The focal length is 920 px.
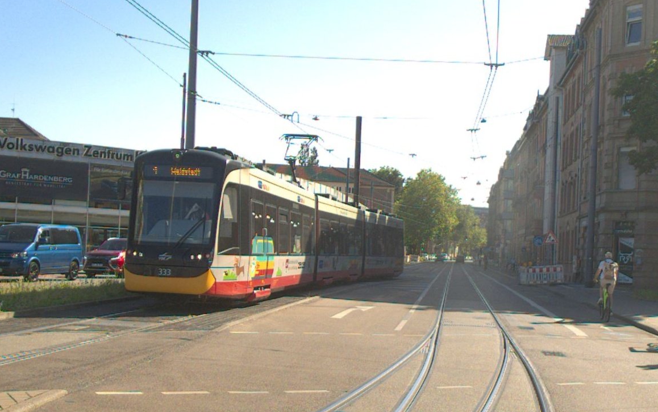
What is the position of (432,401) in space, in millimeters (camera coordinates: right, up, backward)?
(1153, -2082, -10160)

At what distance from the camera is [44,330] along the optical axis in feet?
53.3

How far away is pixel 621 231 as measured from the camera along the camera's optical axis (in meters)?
46.8

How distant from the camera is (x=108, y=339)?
15029mm

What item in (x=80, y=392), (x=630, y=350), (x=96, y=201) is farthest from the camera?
(x=96, y=201)

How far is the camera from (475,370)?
13.0m

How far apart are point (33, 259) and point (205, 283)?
13928mm

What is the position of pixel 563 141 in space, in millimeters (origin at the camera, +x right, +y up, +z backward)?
(17602, 4618, -68719)

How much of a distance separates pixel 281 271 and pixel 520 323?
677cm

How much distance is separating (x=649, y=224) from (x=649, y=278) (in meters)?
2.58

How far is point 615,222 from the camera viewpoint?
47256 millimetres

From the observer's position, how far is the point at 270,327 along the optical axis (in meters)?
18.2

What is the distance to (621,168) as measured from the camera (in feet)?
155

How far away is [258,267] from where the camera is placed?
22.5m

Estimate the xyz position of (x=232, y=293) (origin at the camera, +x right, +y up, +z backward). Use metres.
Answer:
(-2.17, -1.88, -20.58)

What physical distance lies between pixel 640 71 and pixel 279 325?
83.5 ft

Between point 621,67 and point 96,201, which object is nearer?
point 621,67

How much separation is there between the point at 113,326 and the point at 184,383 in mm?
7202

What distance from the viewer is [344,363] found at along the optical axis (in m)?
13.3

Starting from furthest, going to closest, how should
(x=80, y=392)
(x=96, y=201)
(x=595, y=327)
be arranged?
(x=96, y=201) > (x=595, y=327) > (x=80, y=392)

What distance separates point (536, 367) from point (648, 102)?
2579cm

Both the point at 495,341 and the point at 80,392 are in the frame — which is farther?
the point at 495,341

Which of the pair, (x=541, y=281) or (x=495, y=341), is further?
(x=541, y=281)
